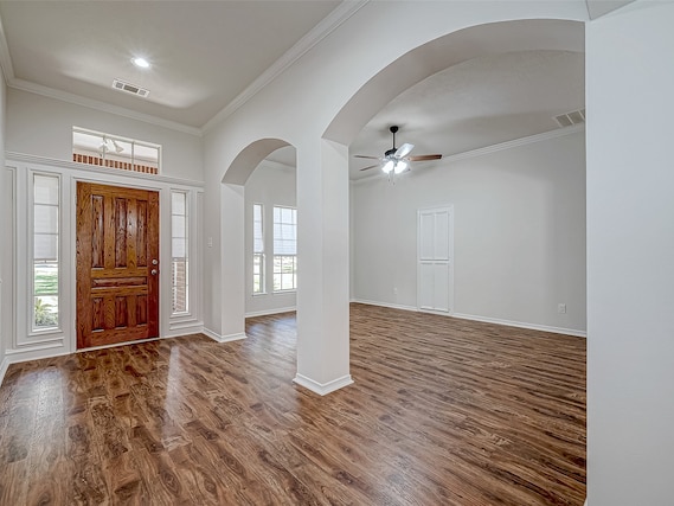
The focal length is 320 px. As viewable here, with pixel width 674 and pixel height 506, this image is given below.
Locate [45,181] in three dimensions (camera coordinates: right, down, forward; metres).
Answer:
(-3.47, -0.84, 3.64)

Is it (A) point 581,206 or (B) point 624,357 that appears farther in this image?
(A) point 581,206

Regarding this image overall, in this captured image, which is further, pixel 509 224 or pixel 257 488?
pixel 509 224

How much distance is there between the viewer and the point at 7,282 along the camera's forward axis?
3.31 m

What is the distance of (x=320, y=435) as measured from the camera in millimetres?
2120

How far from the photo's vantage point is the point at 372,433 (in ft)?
7.11

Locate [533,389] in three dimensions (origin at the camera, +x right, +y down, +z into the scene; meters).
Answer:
(1.73, 1.21, 2.94)

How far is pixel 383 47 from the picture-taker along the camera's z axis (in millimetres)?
2323

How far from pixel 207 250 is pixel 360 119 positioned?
309cm

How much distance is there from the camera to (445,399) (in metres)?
2.70

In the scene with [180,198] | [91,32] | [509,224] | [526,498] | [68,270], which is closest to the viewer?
[526,498]

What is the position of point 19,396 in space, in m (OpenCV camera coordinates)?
(-2.70, 1.22, 2.59)

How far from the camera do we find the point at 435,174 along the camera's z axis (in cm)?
647

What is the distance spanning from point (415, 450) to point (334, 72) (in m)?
2.85

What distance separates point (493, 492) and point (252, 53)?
377cm

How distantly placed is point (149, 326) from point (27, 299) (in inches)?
53.2

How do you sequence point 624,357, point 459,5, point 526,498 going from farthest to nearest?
point 459,5 → point 526,498 → point 624,357

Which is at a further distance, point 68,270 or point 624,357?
point 68,270

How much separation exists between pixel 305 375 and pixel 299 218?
4.75ft

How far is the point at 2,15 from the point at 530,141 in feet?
20.9

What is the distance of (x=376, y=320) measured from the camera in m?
5.86

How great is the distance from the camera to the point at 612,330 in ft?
4.39

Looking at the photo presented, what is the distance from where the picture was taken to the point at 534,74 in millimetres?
3416
